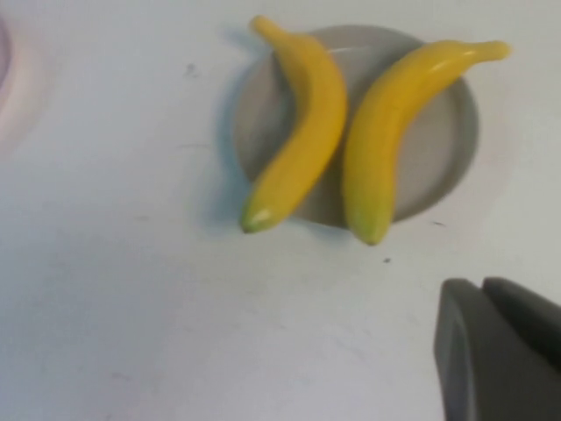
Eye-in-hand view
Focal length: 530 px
Give me the depth of the bananas seen at column 308, row 132. 14.1 inches
What distance separates the bananas seen at column 308, row 132 from the point at column 110, row 271? 6.4 inches
I'd like to know the distance between the point at column 479, row 110 and the point at column 157, row 267. 10.9 inches
